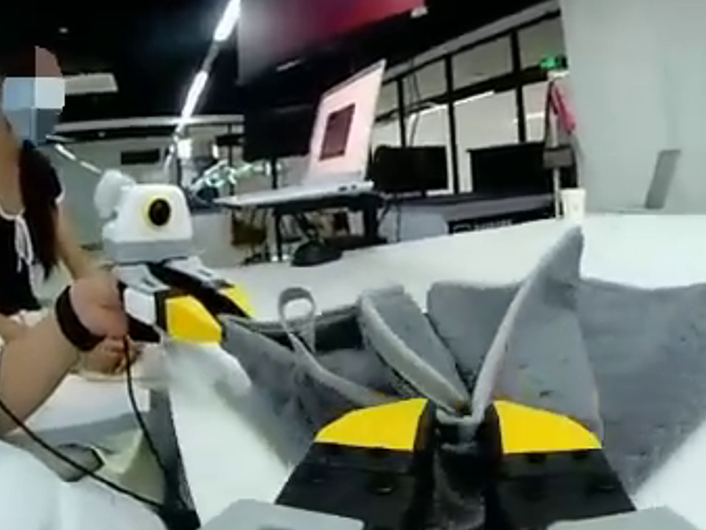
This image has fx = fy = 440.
- towel pixel: column 673, row 339
- farther from lens, the spot at pixel column 539, row 478 or the spot at pixel column 232, row 259: The spot at pixel column 232, row 259
- proximity winner the spot at pixel column 439, row 174 vs the spot at pixel column 222, row 401: The spot at pixel column 222, row 401
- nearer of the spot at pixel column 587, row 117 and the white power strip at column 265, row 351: White power strip not found
